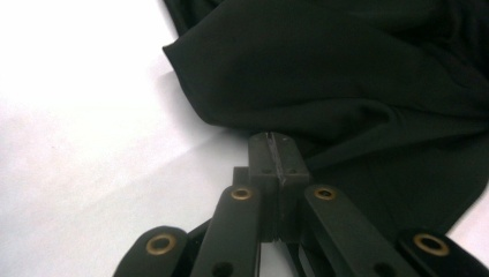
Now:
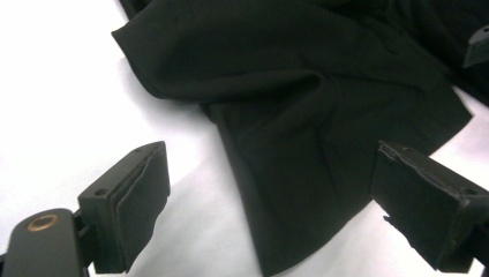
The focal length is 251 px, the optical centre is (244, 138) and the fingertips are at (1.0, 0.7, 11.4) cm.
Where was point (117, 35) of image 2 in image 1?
[168, 51]
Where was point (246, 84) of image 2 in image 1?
[301, 114]
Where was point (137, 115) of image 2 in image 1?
[182, 138]
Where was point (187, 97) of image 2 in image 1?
[240, 125]
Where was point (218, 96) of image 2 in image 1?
[274, 126]
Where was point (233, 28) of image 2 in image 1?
[292, 51]
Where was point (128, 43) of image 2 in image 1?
[181, 61]
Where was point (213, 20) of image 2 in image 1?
[272, 41]
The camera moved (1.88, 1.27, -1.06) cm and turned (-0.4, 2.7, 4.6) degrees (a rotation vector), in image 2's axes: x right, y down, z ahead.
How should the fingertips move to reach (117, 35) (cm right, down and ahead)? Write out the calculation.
Match in image 1: (168, 51)
Lens distortion: small
Without the rotation = (168, 51) rotated by (0.4, -2.7, -4.6) degrees = (148, 55)
Shift in x = 148 − 117 = 31 px
Pixels from centre = 148 − 244 = -96 px
Depth = (focal length × move right − pixels from centre × move ahead) ÷ shift = (251 × 1.88 − (-96) × (-1.06)) ÷ 31 = (471.88 − 101.76) ÷ 31 = 370.12 ÷ 31 = 11.9 cm
Right of the camera = (x − centre x) × depth ÷ focal length = (117 − 244) × 11.9 ÷ 251 = -6.0 cm
Down from the camera = (y − centre y) × depth ÷ focal length = (35 − 138) × 11.9 ÷ 251 = -4.9 cm
Offset = (right, down, depth) − fingertips = (-6.0, -4.9, 11.9) − (1.0, 0.7, 11.4) = (-7.0, -5.6, 0.5) cm
If I closed now, would that point be between the fingertips? no
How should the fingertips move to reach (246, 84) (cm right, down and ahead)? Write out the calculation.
Match in image 1: (301, 114)
Lens distortion: small
Without the rotation = (301, 114) rotated by (0.4, -2.7, -4.6) degrees = (287, 108)
Shift in x = 287 − 246 = 41 px
Pixels from centre = 287 − 244 = 43 px
Depth = (focal length × move right − pixels from centre × move ahead) ÷ shift = (251 × 1.88 − 43 × (-1.06)) ÷ 41 = (471.88 − (-45.58)) ÷ 41 = 517.46 ÷ 41 = 12.6 cm
Right of the camera = (x − centre x) × depth ÷ focal length = (246 − 244) × 12.6 ÷ 251 = 0.1 cm
Down from the camera = (y − centre y) × depth ÷ focal length = (84 − 138) × 12.6 ÷ 251 = -2.7 cm
Offset = (right, down, depth) − fingertips = (0.1, -2.7, 12.6) − (1.0, 0.7, 11.4) = (-0.9, -3.4, 1.2) cm
If I closed now, would that point be between the fingertips? no
